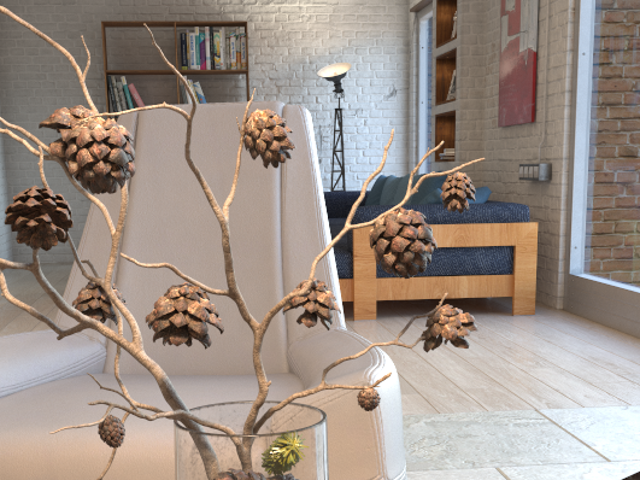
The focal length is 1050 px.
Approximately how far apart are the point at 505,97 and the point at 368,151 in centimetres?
348

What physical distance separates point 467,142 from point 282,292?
5.88 meters

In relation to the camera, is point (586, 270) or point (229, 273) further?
point (586, 270)

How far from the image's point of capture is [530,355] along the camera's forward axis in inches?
190

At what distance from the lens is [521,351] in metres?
4.93

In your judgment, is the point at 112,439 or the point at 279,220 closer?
the point at 112,439

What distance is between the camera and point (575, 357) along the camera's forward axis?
15.6 feet

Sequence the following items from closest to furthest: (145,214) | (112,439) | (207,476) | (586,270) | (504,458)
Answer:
(112,439), (207,476), (145,214), (504,458), (586,270)

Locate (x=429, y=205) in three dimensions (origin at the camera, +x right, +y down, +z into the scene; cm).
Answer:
(62, -19, 611)

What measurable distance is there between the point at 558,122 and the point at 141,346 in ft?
19.2

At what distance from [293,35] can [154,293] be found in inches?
333

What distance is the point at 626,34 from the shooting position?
5.67 m

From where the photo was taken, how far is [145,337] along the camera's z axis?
235 cm

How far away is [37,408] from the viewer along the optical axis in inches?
75.1

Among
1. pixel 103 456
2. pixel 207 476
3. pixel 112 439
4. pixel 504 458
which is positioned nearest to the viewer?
pixel 112 439

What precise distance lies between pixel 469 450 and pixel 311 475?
8.21 feet

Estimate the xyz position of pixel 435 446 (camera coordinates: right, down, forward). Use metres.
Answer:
(0.36, 0.64, 3.22)

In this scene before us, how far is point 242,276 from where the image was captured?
235 cm

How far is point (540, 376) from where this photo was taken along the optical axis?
14.1ft

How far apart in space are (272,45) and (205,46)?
70 cm

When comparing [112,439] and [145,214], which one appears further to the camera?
[145,214]

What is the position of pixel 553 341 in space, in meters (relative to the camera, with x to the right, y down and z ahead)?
(1.16, 0.50, 5.19)

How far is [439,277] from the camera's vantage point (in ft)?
20.0
